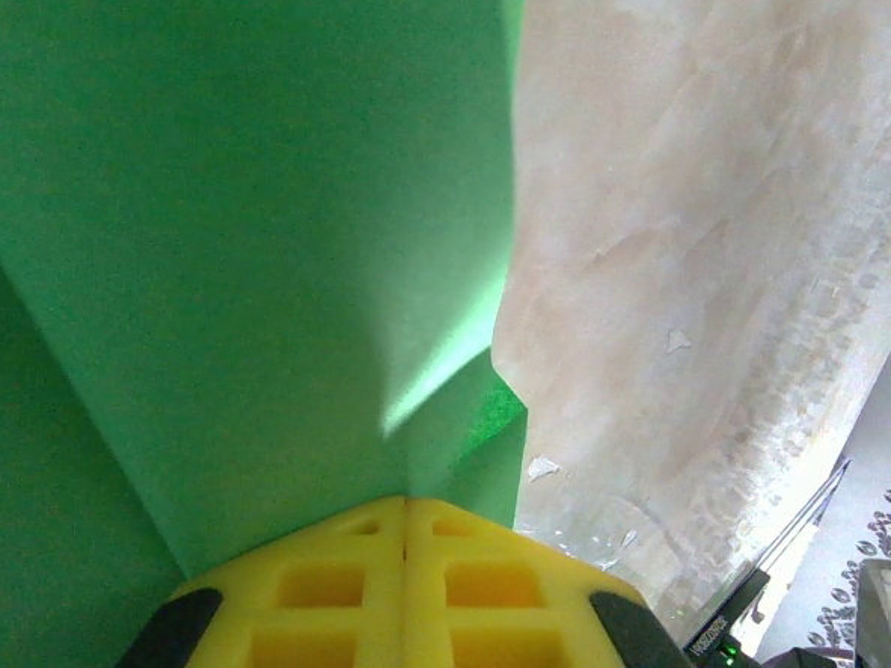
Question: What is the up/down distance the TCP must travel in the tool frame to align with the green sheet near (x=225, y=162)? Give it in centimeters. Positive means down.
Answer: -6.1

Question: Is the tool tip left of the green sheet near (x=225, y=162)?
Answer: nope

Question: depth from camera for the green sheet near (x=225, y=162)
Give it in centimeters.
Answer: 5.3

